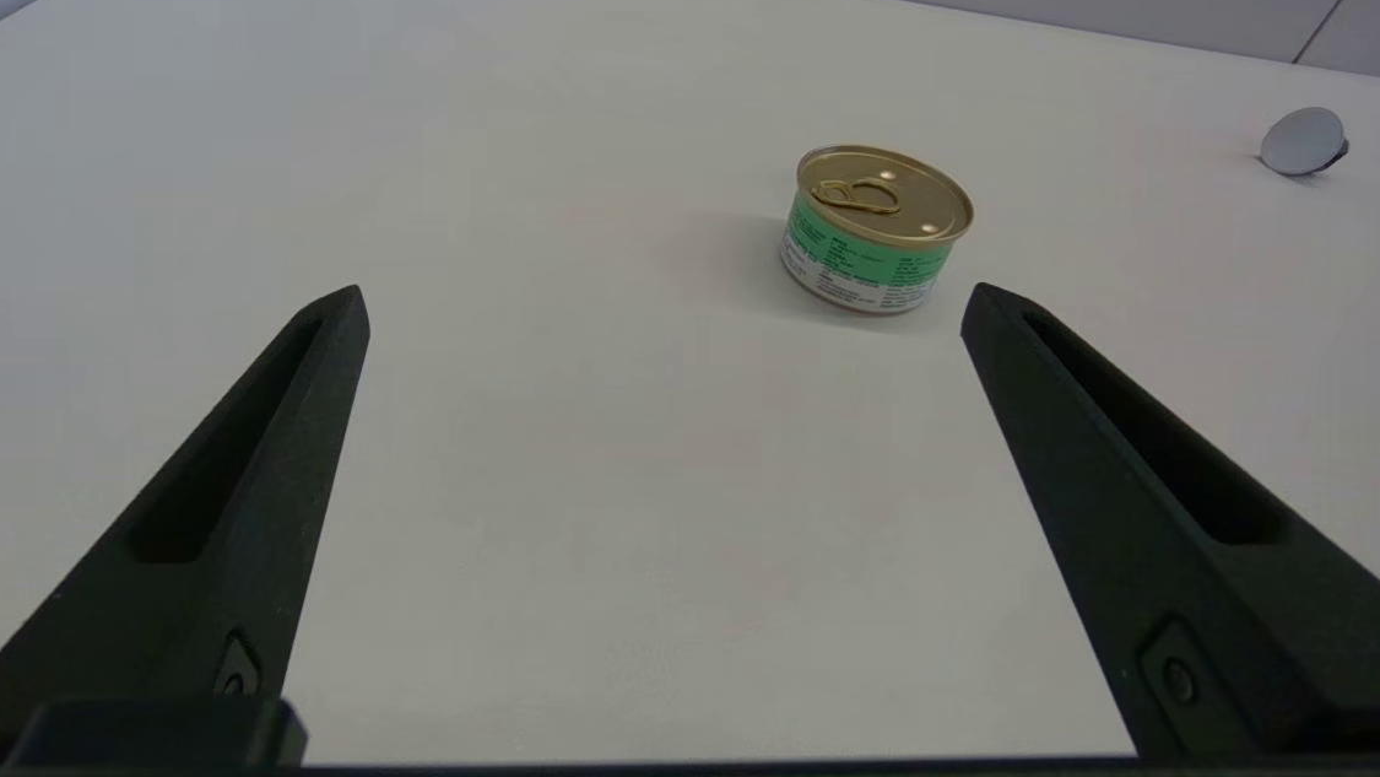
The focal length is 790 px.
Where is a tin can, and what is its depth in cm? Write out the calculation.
Pixel: (881, 228)
Edge pixels: (790, 209), (950, 252)
Size in the image = √((950 - 790)² + (252 - 209)²) = 166 px
True size ≈ 5.9 cm
Depth = focal length · true size / size in the image = 790 · 5.9 / 166 = 28.1 cm
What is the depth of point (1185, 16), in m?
0.589
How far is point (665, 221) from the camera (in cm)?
33.2
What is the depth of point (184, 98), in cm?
36.0
